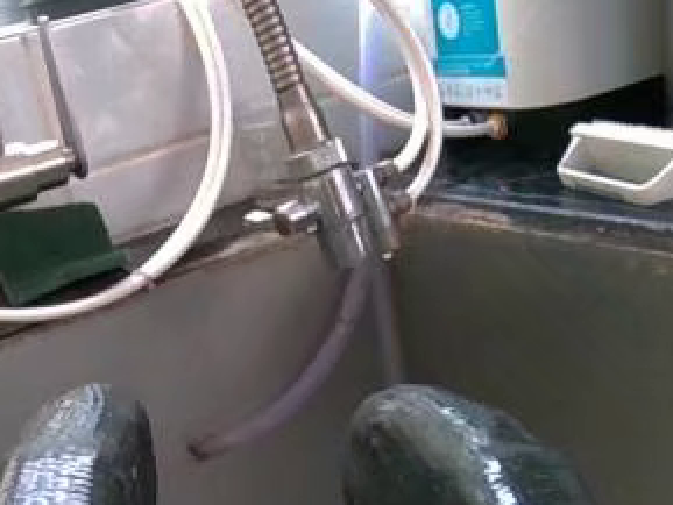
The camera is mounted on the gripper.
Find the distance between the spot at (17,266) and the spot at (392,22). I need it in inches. 8.5
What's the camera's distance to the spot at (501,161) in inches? 20.6
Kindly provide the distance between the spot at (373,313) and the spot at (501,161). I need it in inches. 4.2
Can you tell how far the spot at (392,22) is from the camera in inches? 17.2
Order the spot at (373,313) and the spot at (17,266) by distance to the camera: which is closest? spot at (17,266)
